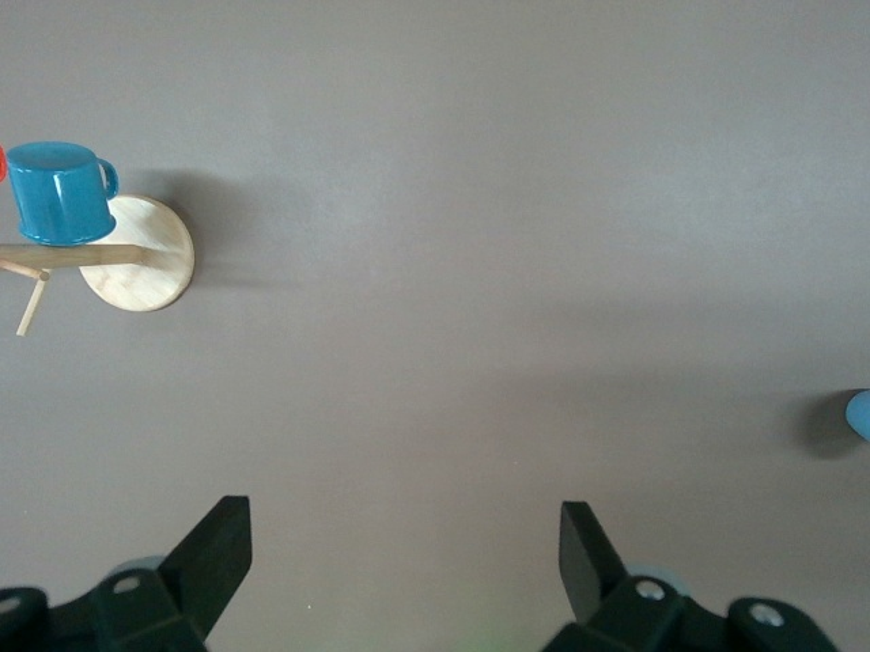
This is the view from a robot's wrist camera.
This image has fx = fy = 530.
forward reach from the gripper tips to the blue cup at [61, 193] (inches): 11.4
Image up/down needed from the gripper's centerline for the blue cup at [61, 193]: up
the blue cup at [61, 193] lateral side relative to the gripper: left
